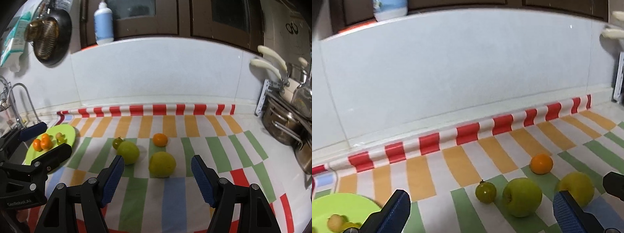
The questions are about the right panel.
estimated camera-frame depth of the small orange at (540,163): 0.296 m
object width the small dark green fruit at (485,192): 0.029 m
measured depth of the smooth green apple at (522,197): 0.222 m
